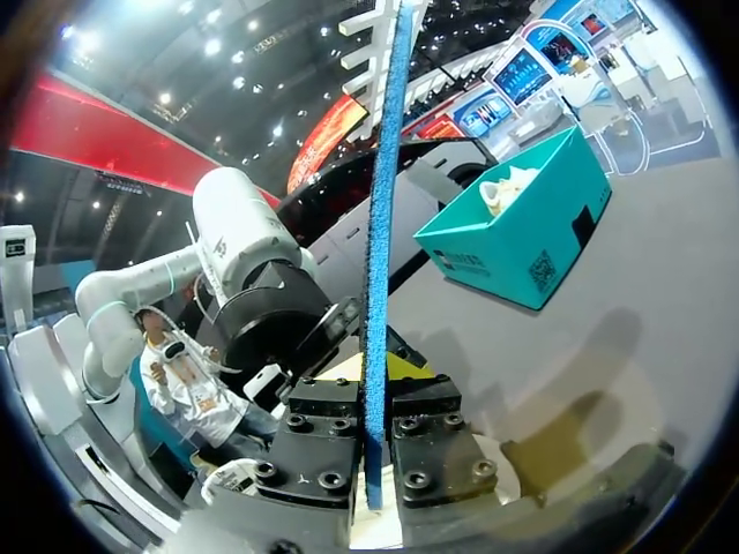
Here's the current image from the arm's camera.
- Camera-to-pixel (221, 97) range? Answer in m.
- Approximately 3.36 m
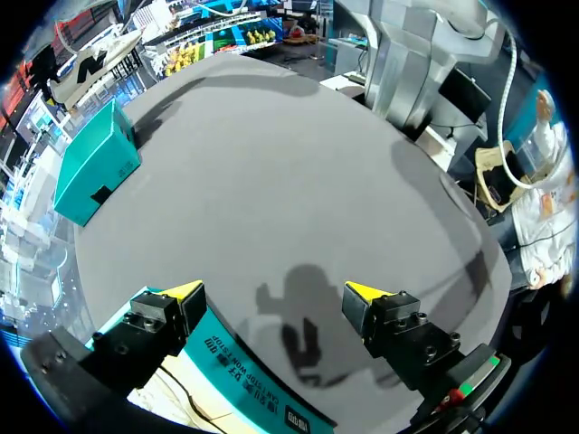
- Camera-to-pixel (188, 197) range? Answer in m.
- Approximately 0.36 m
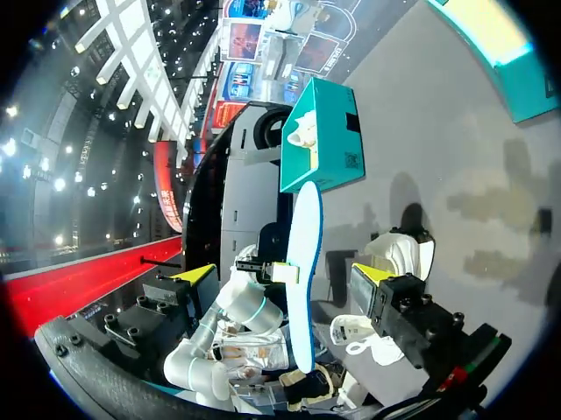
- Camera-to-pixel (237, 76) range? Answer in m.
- Approximately 5.78 m
